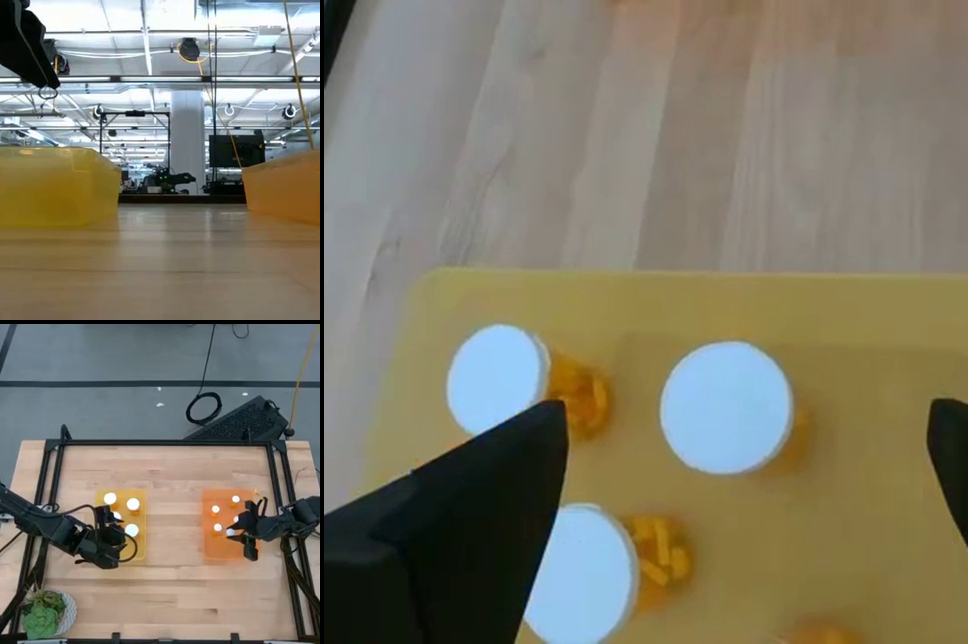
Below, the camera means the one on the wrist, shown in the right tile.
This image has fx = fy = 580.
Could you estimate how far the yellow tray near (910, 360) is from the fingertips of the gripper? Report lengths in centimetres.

Straight-line range from the fingertips to the yellow tray near (910, 360): 15.2 cm.

